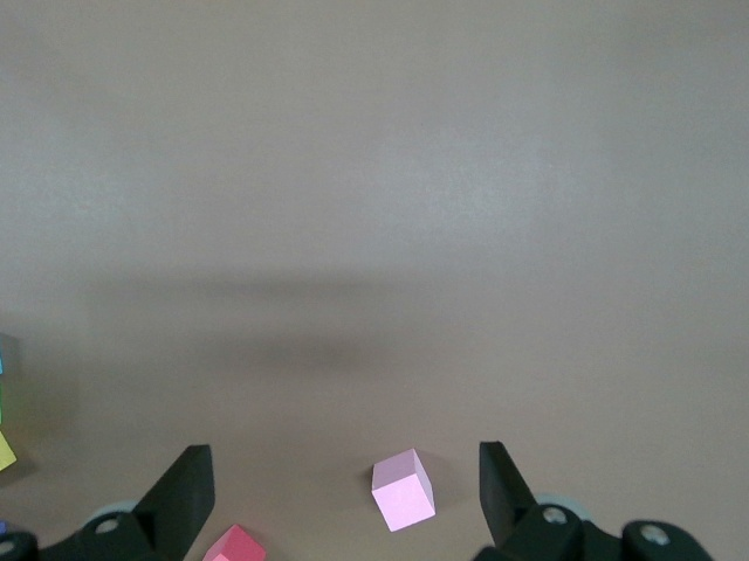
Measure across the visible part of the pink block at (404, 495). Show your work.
Physical span ≈ 8.3 cm
Endpoints: (388, 458), (416, 522)
Apparent span = √((416 - 388)² + (522 - 458)²) = 70 px
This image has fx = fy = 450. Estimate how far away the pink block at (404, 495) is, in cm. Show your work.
Depth = focal length × physical span / apparent span = 450 × 8.3 / 70 = 53.4 cm
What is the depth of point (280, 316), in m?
0.59
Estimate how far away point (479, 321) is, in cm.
58.1
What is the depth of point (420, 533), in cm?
61.8
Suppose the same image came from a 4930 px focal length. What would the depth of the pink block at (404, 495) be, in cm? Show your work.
Depth = focal length × physical span / apparent span = 4930 × 8.3 / 70 = 584.6 cm
